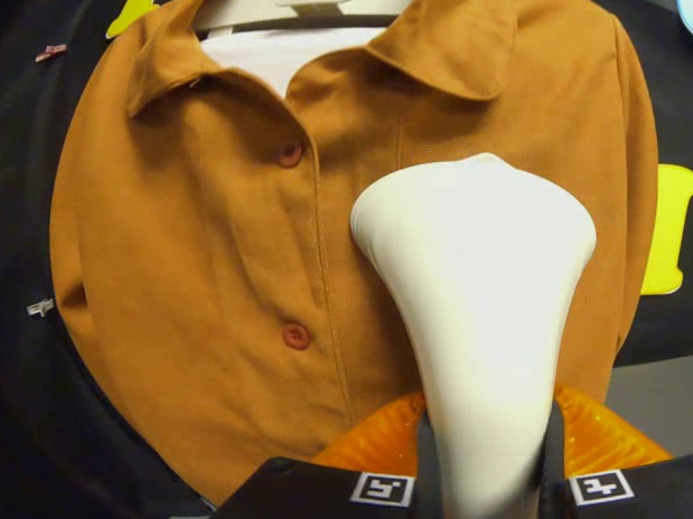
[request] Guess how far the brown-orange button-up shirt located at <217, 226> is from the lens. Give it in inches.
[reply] 7.1
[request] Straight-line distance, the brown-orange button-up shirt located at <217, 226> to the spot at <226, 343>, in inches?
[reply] 2.8
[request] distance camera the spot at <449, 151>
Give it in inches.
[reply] 6.4
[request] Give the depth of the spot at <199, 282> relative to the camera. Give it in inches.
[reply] 7.6
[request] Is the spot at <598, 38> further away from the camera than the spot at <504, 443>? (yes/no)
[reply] yes
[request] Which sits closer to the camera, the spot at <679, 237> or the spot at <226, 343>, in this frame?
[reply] spot at <226, 343>
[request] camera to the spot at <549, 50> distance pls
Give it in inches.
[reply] 5.7
